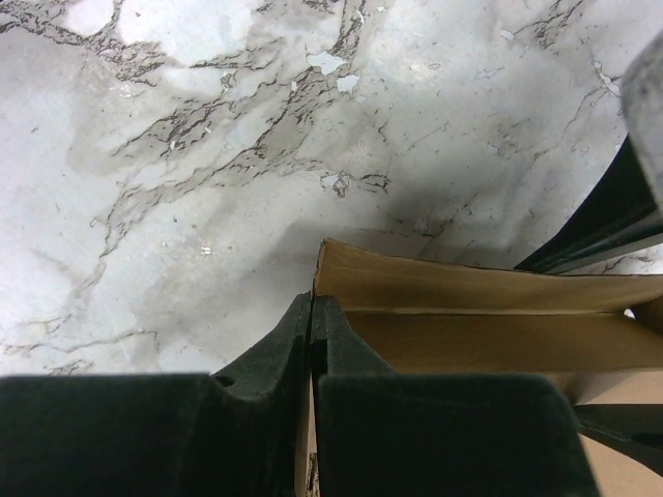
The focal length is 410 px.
point column 377, row 70 vs point column 458, row 222 farther - Point column 458, row 222
point column 172, row 122–point column 458, row 222 distance - 5.0 in
Euclidean distance point column 252, row 279 to point column 294, row 382 - 4.3 in
point column 172, row 122 depth - 5.9 in
point column 531, row 317 camera depth - 7.4 in
